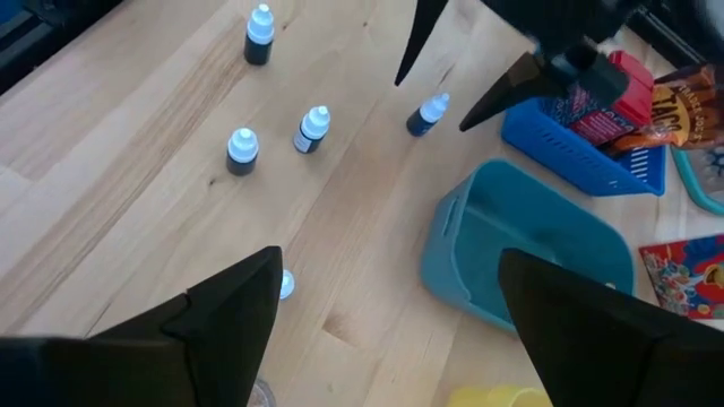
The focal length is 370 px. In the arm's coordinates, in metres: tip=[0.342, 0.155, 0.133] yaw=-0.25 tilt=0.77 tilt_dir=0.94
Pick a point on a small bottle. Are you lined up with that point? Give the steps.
Small bottle: at (425, 117)
Where the gripper would land if lowered straight down: (298, 300)
Gap right in the picture ≈ 0.088 m
Gap up in the picture ≈ 0.142 m
Picture right, in the arm's axes = (cos(yaw), sin(yaw)) = (cos(-0.25), sin(-0.25)) = (0.969, -0.247)
Picture up, in the arm's axes = (-sin(yaw), cos(yaw)) = (0.247, 0.969)
Move = gap right × picture right + gap up × picture up = 0.088 × (0.969, -0.247) + 0.142 × (0.247, 0.969) = (0.120, 0.116) m
Target = tip + move = (0.342, 0.155) + (0.120, 0.116) = (0.462, 0.271) m
Length of the move = √(0.120² + 0.116²) = 0.167 m
Lined up (within 0.02 m)? 0.167 ≥ 0.02, so no
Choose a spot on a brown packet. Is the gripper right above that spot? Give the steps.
Brown packet: at (687, 118)
Where the gripper would land if lowered straight down: (298, 300)
Gap right in the picture ≈ 0.313 m
Gap up in the picture ≈ 0.156 m
Picture right, in the arm's axes = (cos(yaw), sin(yaw)) = (cos(-0.25), sin(-0.25)) = (0.969, -0.247)
Picture up, in the arm's axes = (-sin(yaw), cos(yaw)) = (0.247, 0.969)
Move = gap right × picture right + gap up × picture up = 0.313 × (0.969, -0.247) + 0.156 × (0.247, 0.969) = (0.342, 0.074) m
Target = tip + move = (0.342, 0.155) + (0.342, 0.074) = (0.684, 0.229) m
Length of the move = √(0.342² + 0.074²) = 0.350 m
Lined up (within 0.02 m)? 0.350 ≥ 0.02, so no
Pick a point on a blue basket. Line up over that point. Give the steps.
Blue basket: at (604, 176)
Where the gripper would land if lowered straight down: (298, 300)
Gap right in the picture ≈ 0.265 m
Gap up in the picture ≈ 0.114 m
Picture right, in the arm's axes = (cos(yaw), sin(yaw)) = (cos(-0.25), sin(-0.25)) = (0.969, -0.247)
Picture up, in the arm's axes = (-sin(yaw), cos(yaw)) = (0.247, 0.969)
Move = gap right × picture right + gap up × picture up = 0.265 × (0.969, -0.247) + 0.114 × (0.247, 0.969) = (0.285, 0.045) m
Target = tip + move = (0.342, 0.155) + (0.285, 0.045) = (0.627, 0.200) m
Length of the move = √(0.285² + 0.045²) = 0.289 m
Lined up already (within 0.02 m)? 0.289 ≥ 0.02, so no
